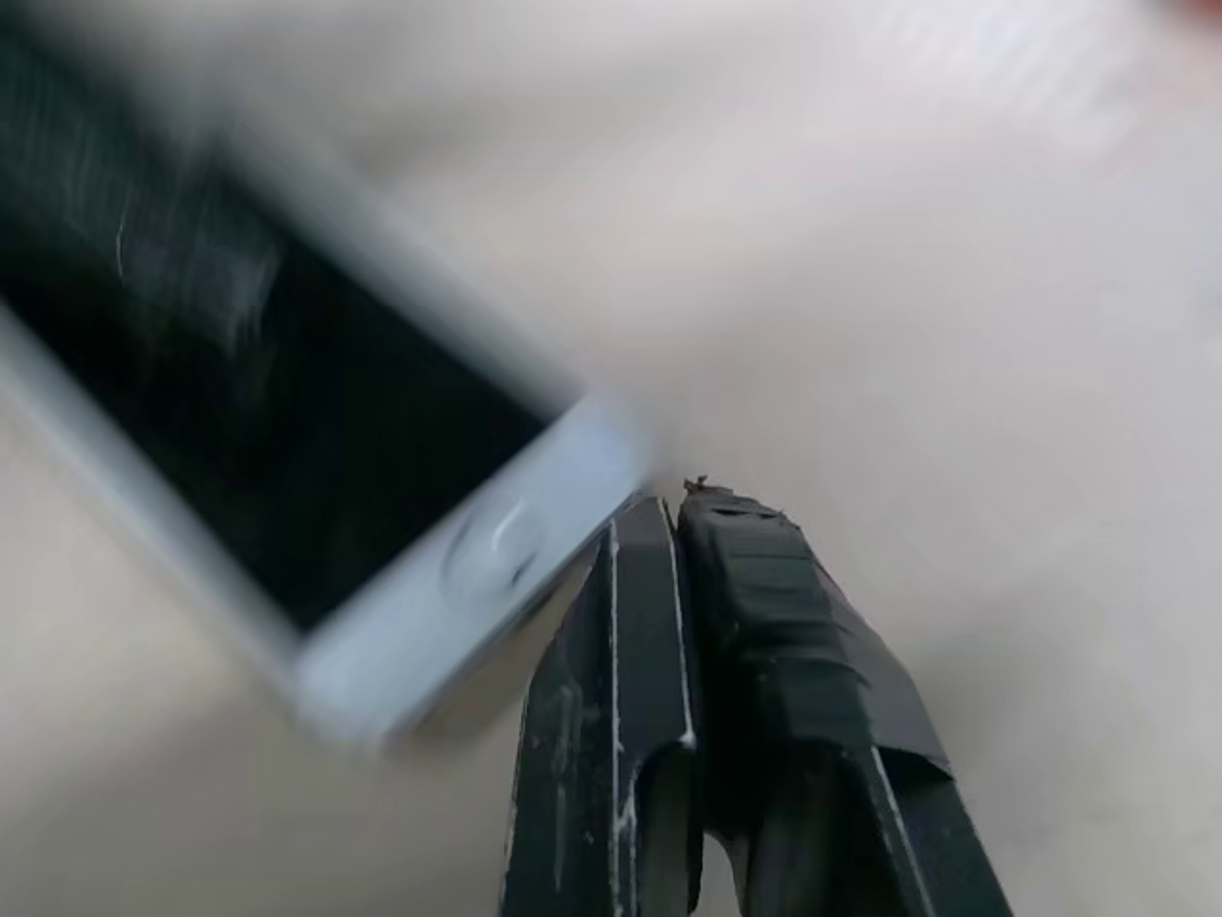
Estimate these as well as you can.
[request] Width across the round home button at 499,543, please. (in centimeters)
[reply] 1.1 cm
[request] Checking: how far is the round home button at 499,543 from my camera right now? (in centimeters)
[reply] 10.4 cm
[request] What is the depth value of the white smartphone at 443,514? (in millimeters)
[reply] 106 mm
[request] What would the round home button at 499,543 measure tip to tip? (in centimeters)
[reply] 1.5 cm
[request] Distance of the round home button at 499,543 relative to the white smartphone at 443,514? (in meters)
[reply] 0.009 m
